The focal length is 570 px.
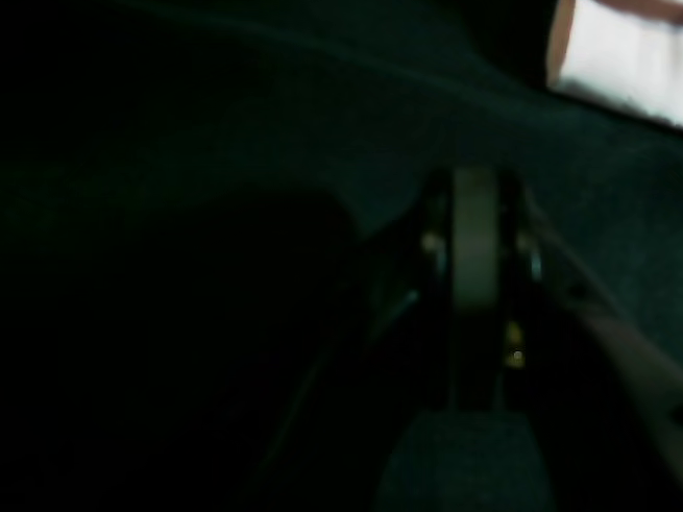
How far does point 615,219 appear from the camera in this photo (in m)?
0.138

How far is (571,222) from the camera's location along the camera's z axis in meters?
0.139

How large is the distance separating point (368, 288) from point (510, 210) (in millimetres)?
33

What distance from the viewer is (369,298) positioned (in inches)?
3.31

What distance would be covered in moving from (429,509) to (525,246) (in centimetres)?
7.8

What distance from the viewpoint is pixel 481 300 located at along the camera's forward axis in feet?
0.313

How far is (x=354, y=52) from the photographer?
15.2 cm

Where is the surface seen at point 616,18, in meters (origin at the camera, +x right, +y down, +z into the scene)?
(0.072, -0.064, 0.137)

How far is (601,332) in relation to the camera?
0.072 m

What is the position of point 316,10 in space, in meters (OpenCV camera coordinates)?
(-0.006, -0.066, 0.155)

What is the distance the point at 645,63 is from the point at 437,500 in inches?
4.90

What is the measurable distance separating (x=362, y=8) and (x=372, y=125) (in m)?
0.033

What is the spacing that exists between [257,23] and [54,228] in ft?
0.235

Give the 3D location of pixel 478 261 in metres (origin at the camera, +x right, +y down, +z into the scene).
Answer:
(0.024, 0.001, 0.096)

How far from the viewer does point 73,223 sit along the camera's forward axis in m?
0.156

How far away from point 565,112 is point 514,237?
6.7 centimetres

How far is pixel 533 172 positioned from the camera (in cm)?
14.2

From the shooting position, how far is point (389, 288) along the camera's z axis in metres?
0.086
